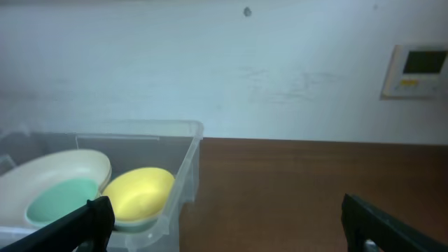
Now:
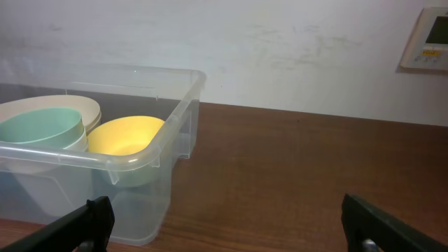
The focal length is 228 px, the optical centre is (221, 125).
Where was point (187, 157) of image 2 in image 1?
[192, 200]
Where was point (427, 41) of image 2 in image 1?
[404, 72]
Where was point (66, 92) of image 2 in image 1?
[77, 145]
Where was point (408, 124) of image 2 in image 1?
[397, 145]
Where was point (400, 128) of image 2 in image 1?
[389, 150]
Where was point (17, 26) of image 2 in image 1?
[28, 82]
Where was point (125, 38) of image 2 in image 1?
[127, 85]
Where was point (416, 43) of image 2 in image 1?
[394, 74]
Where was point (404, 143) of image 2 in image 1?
[393, 167]
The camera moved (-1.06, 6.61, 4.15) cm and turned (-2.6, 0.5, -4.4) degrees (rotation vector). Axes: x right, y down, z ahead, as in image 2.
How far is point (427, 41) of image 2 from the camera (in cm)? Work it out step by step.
In image 1: (404, 72)
Lens distortion: small
Corrected for the turn = (404, 72) rotated by (2.6, -0.5, 4.4) degrees = (407, 76)
Parallax in y = 76 - 41 = 35 px
Pixels from centre = 76 - 125 = -49 px
Depth = (focal length * move down - pixels from centre * move ahead) / parallax = (228 * 6.61 - (-49) * 4.15) / 35 = (1507.08 - (-203.35)) / 35 = 1710.43 / 35 = 48.9 cm
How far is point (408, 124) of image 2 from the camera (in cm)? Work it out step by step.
In image 1: (397, 145)
Lens distortion: small
Corrected for the turn = (397, 145) rotated by (2.6, -0.5, 4.4) degrees = (391, 148)
Parallax in y = 148 - 124 = 24 px
Pixels from centre = 148 - 125 = 23 px
Depth = (focal length * move down - pixels from centre * move ahead) / parallax = (228 * 6.61 - 23 * 4.15) / 24 = (1507.08 - 95.45) / 24 = 1411.63 / 24 = 58.8 cm
